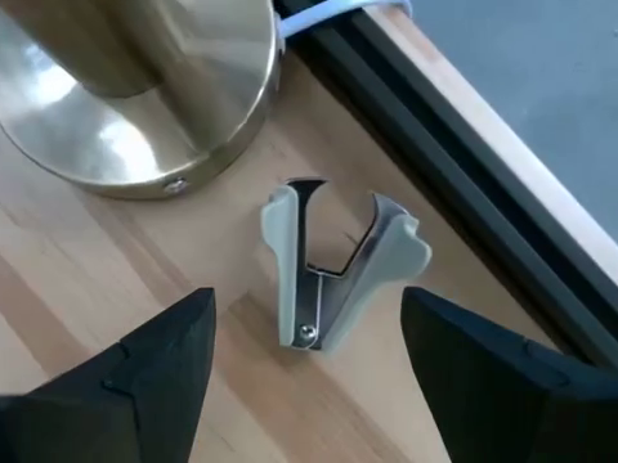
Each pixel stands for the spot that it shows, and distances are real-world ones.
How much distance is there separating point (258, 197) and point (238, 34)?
0.173ft

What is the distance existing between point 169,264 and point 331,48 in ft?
0.297

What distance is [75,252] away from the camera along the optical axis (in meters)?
0.137

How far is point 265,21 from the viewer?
0.419ft

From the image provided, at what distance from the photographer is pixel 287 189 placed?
120 millimetres

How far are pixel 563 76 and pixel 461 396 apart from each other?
2.015 ft

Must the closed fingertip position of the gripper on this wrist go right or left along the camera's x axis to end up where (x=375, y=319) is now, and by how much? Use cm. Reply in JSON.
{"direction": "right", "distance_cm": 2.1}

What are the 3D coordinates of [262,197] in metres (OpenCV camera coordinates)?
(-0.017, -0.012, 0.147)

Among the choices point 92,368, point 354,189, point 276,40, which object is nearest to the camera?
point 92,368

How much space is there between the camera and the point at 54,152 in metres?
0.122

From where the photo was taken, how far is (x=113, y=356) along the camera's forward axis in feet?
0.217

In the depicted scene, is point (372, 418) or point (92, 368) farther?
point (372, 418)

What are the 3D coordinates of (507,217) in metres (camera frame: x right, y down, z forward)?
(0.061, -0.004, 0.135)

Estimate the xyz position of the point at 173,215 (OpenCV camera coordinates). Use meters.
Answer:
(-0.047, -0.006, 0.142)

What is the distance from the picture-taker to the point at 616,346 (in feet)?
0.446

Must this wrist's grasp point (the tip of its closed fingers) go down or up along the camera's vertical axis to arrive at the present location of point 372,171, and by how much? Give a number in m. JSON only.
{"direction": "up", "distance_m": 0.040}

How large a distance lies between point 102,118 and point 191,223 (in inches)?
1.72

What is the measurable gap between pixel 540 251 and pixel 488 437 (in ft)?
0.263

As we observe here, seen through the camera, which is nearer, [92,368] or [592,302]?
[92,368]

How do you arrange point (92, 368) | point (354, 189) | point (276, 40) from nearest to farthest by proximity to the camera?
point (92, 368), point (276, 40), point (354, 189)

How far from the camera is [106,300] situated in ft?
0.447

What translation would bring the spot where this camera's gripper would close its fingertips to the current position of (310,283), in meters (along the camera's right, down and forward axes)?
(-0.001, -0.003, 0.018)

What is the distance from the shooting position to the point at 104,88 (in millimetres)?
121

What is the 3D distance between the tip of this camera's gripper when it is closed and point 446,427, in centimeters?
4.1

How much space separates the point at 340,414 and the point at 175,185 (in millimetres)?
95

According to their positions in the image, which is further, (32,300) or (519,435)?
(32,300)

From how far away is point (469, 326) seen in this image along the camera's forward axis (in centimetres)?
8.4
